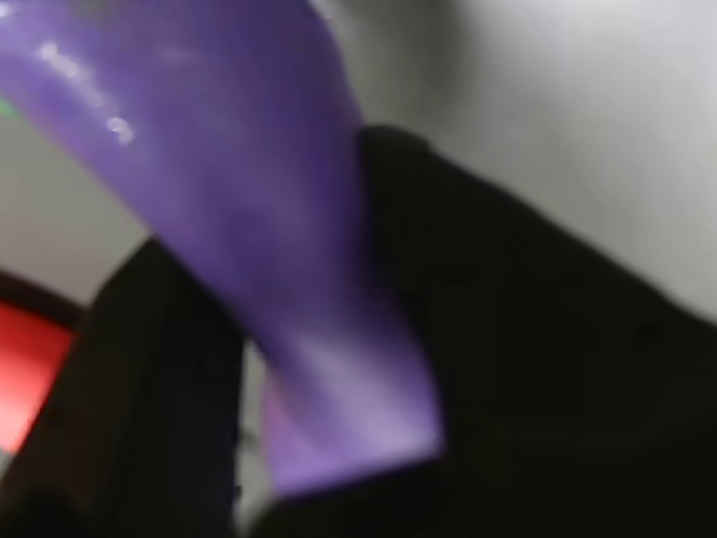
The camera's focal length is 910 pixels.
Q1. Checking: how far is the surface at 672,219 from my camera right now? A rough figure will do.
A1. 19 cm.

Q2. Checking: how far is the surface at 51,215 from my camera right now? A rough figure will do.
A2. 21 cm.

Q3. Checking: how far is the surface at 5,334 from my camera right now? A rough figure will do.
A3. 22 cm.

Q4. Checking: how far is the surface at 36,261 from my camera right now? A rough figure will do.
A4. 22 cm.

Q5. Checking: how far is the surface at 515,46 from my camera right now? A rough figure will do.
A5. 16 cm.

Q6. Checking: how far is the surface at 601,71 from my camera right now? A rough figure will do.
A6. 16 cm.

